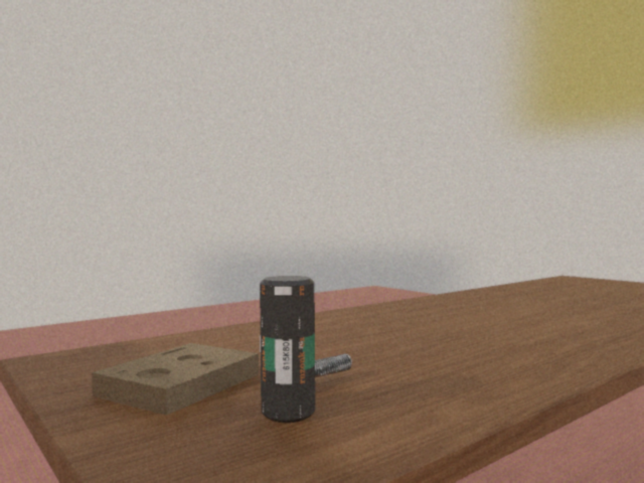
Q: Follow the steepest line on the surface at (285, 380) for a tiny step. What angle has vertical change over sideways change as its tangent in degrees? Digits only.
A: 90
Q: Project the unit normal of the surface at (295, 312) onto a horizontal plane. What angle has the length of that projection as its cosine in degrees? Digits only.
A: 0
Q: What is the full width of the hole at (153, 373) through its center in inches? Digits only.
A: 1.4
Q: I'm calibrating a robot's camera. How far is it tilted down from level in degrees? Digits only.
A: 3
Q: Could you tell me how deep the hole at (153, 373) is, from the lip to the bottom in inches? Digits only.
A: 0.2
